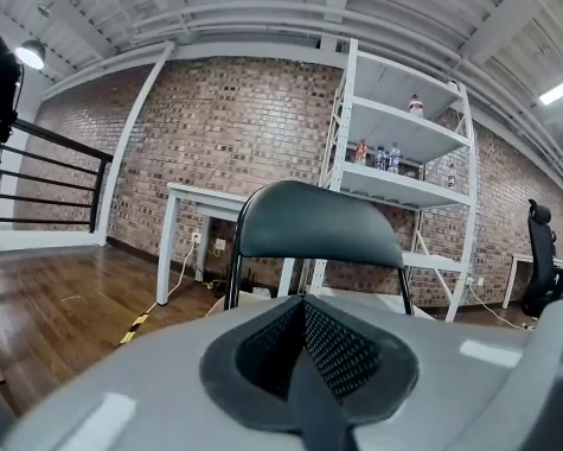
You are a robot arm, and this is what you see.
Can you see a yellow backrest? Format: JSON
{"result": false}
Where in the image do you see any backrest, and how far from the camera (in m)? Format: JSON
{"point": [315, 223], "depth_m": 0.39}
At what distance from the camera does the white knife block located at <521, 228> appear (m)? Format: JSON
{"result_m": null}
